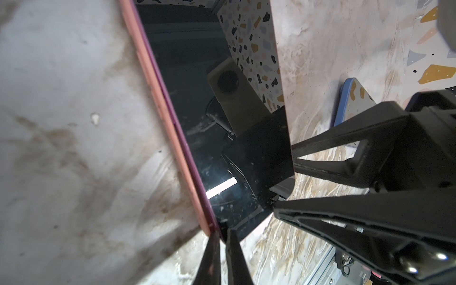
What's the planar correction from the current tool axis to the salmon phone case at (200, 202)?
left 1.2 centimetres, up 2.6 centimetres
